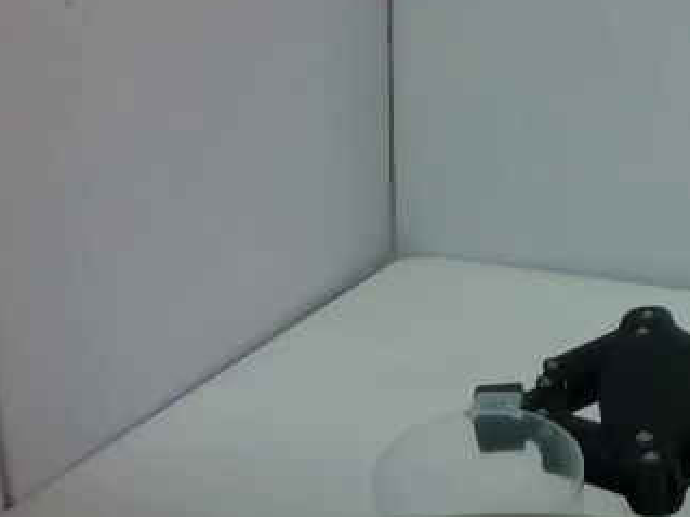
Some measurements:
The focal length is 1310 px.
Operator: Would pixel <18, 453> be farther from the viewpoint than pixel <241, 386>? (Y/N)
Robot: N.
